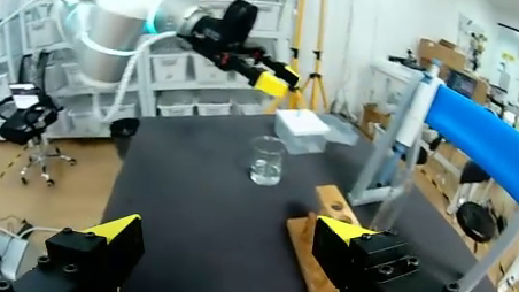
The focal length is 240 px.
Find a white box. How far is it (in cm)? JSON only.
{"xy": [170, 61], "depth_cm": 175.5}
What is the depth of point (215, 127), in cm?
70.7
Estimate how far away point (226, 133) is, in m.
0.675
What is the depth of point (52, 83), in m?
1.676
